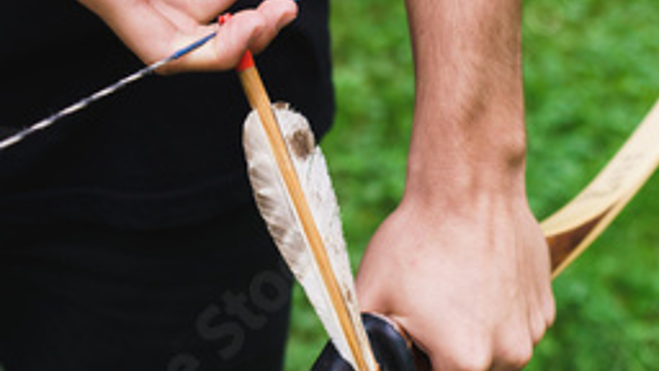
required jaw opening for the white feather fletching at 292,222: 3.1 centimeters
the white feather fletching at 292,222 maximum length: 11.7 centimeters
